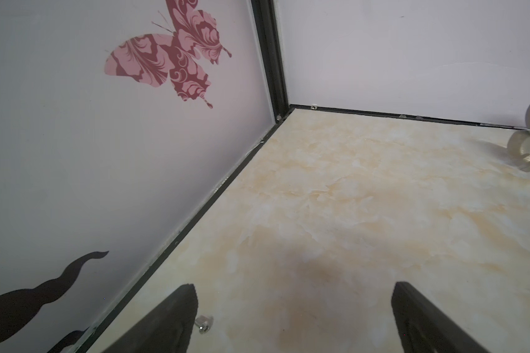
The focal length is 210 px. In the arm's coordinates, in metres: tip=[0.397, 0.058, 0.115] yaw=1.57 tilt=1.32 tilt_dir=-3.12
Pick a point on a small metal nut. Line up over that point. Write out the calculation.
Small metal nut: pixel (204, 324)
Going straight down, the gripper lands at: (308, 352)
Offset right in the picture ≈ -0.090 m
Offset up in the picture ≈ 0.021 m
Picture right, in the arm's axes = (cos(yaw), sin(yaw)) = (cos(1.57), sin(1.57)) = (0.001, 1.000)
Picture up, in the arm's axes = (-sin(yaw), cos(yaw)) = (-1.000, 0.001)
Move = offset right × picture right + offset up × picture up = -0.090 × (0.001, 1.000) + 0.021 × (-1.000, 0.001) = (-0.021, -0.090) m
Goal = tip + move = (0.397, 0.058) + (-0.021, -0.090) = (0.376, -0.032) m
Distance to move = √((-0.021)² + (-0.090)²) = 0.092 m
Lined up to begin with (within 0.02 m)? 0.092 ≥ 0.02, so no
